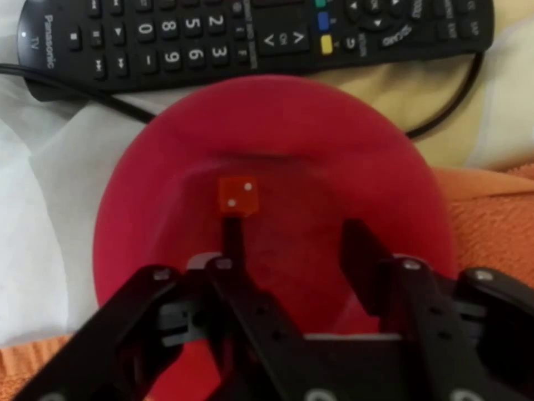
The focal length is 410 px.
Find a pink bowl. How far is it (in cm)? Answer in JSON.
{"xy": [273, 112], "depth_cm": 16.2}
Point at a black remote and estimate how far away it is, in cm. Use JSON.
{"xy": [189, 50], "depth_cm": 18.1}
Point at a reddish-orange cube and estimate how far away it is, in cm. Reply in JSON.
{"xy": [238, 194], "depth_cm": 17.0}
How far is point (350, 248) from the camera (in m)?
0.155
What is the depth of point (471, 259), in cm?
14.2
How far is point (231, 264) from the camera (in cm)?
12.5
